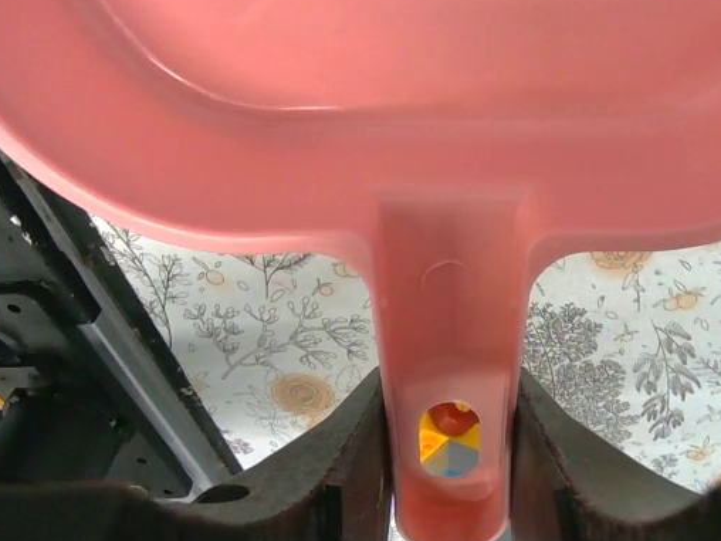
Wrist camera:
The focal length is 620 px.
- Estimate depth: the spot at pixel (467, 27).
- 4.0 inches
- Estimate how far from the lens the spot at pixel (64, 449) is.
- 13.8 inches
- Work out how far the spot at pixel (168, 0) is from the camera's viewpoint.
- 4.2 inches
